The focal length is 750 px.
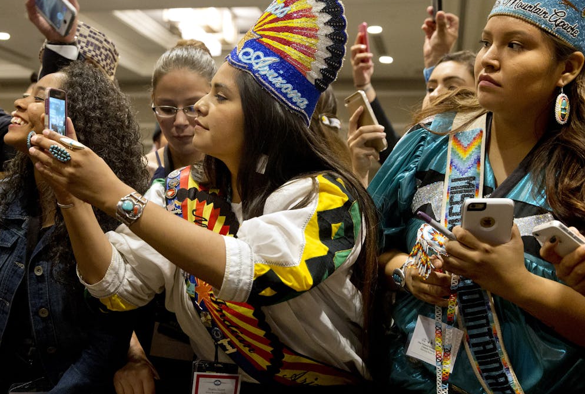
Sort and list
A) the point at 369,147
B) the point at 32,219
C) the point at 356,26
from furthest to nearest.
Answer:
the point at 356,26 → the point at 369,147 → the point at 32,219

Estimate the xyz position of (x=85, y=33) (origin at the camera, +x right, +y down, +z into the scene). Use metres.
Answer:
(-0.77, -0.60, 2.73)

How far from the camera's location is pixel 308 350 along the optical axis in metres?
1.73

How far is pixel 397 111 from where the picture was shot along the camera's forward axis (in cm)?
1446

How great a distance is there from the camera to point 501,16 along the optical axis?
1.67 meters

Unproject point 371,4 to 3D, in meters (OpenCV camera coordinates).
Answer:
(0.90, -2.21, 8.70)

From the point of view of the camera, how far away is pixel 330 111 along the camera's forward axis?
3.10 meters

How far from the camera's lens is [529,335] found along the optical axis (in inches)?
61.9

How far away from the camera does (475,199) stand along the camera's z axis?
139cm

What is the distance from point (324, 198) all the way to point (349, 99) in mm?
918

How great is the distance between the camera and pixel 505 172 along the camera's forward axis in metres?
1.73

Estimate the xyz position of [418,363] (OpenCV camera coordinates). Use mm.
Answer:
(281, 372, 1723)

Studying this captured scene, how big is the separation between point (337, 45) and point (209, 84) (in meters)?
0.99

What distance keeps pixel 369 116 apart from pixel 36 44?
376 inches

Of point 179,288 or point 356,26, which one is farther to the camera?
point 356,26

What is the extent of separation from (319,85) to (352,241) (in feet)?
1.29

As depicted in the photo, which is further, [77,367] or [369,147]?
[369,147]

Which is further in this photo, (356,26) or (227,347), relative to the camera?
(356,26)

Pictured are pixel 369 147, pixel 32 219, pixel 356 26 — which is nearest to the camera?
pixel 32 219

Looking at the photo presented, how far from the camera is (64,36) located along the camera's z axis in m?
2.52

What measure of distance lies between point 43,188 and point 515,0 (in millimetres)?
1319

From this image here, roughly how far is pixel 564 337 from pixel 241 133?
2.68 feet

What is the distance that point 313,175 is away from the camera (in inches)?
68.7
